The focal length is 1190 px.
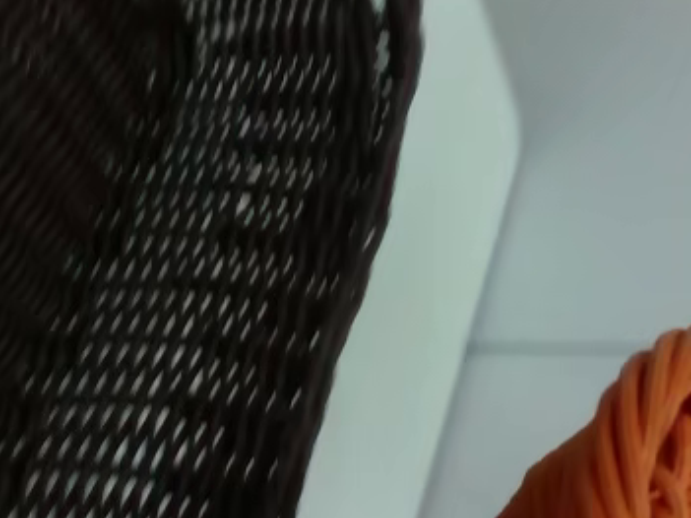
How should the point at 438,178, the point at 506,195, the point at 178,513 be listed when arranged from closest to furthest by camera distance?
the point at 178,513, the point at 438,178, the point at 506,195

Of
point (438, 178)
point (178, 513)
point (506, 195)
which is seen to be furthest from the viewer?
point (506, 195)

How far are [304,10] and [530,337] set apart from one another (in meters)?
0.372

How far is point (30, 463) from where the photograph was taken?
346 millimetres

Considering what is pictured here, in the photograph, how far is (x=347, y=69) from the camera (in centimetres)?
39.0

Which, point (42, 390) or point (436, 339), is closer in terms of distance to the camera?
point (42, 390)

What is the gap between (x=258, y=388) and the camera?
331mm

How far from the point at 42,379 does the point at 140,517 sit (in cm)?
6.2

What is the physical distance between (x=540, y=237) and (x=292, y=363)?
458mm

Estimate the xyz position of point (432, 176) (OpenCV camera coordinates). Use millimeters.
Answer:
(48, -46, 665)

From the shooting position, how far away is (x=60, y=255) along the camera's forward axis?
0.367 m

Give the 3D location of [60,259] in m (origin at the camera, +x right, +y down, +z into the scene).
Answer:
(-0.089, 0.000, 0.367)

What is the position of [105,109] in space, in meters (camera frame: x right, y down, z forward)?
(-0.079, -0.049, 0.389)

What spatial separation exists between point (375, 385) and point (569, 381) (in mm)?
145

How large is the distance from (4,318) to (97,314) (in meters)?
0.034

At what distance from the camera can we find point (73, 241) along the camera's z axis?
373mm

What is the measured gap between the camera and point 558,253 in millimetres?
749

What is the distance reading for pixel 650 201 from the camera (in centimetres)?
73.8

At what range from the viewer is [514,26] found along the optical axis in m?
0.917

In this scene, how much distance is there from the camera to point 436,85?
670 mm

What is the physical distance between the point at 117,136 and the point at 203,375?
9.7 cm

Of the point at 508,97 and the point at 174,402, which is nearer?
the point at 174,402
